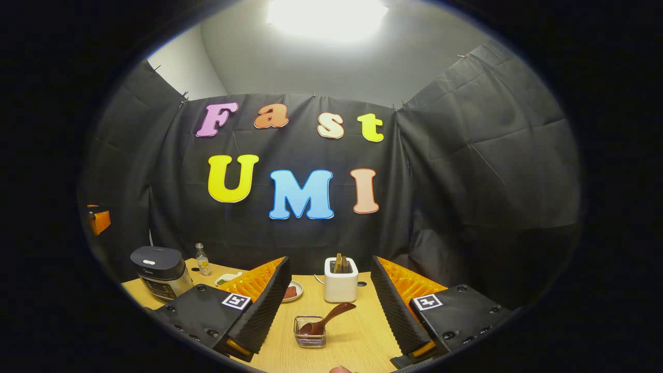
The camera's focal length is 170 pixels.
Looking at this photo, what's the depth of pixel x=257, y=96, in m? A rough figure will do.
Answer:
1.00 m or so.
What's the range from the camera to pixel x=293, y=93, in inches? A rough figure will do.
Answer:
Its depth is about 42 in.
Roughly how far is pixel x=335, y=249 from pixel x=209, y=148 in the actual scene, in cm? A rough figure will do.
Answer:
~109 cm
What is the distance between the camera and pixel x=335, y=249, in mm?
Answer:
The depth is 906 mm.
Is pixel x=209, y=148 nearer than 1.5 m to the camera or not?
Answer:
Yes
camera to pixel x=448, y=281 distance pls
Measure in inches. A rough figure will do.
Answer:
The depth is 22 in.
